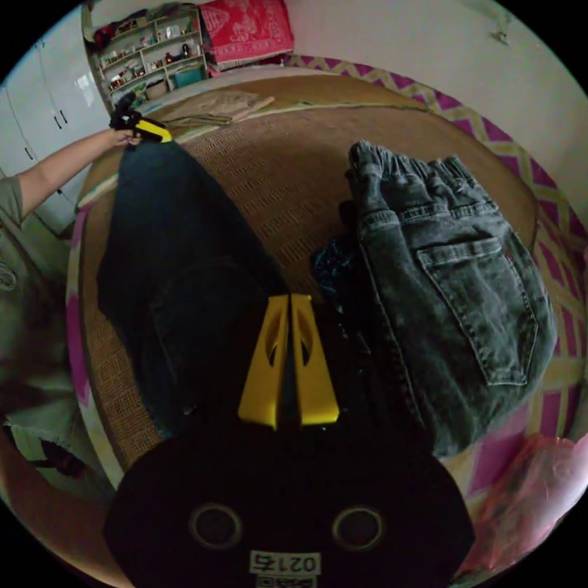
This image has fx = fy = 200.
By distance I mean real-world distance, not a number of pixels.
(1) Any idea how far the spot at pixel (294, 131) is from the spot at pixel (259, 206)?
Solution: ~15.3 inches
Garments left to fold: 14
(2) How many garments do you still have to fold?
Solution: 14 garments
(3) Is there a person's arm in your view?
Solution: Yes, an arm reaches in from the left.
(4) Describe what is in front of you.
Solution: A wide fisheye view shows dark trousers and folded grey jeans on a brown woven mat on a bed, with a person at the left holding a yellow-tipped gripper and shelves in the background.
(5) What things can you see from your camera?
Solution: I can see dark trousers, folded grey jeans, a woven mat, a yellow-tipped gripper, shelves, white cabinets and part of a person.
